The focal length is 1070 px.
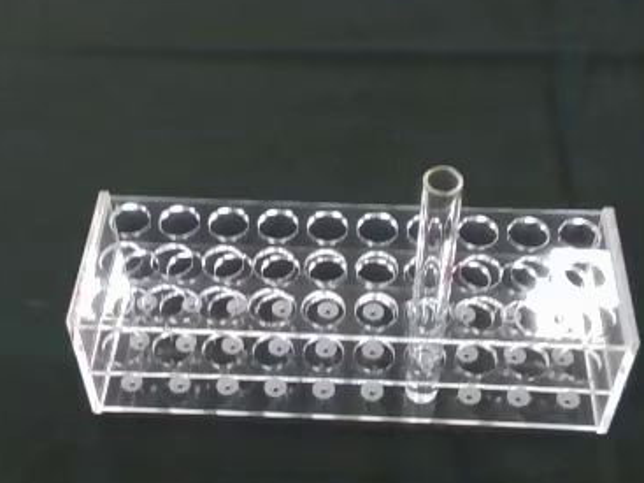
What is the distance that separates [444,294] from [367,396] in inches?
3.39

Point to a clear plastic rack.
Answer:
(350,311)

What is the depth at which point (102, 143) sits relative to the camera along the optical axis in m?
0.649

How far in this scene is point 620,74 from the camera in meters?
0.697

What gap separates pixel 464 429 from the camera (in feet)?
1.704

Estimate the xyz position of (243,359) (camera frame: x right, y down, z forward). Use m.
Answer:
(-0.037, 0.055, 0.499)

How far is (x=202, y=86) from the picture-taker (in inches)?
26.95

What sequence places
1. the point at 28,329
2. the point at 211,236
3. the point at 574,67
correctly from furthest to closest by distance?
the point at 574,67, the point at 28,329, the point at 211,236

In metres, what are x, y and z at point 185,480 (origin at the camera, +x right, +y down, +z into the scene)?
(-0.063, 0.111, 0.500)

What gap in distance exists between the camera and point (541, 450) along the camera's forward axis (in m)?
0.513

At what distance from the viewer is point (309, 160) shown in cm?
64.0

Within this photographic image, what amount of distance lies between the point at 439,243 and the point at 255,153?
0.227m

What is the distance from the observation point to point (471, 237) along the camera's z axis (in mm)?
515

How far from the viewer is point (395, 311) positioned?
489mm

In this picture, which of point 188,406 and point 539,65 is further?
point 539,65

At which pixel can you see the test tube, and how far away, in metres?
(437, 285), 0.461 metres

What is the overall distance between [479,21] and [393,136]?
131 mm

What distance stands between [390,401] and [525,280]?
0.089 metres
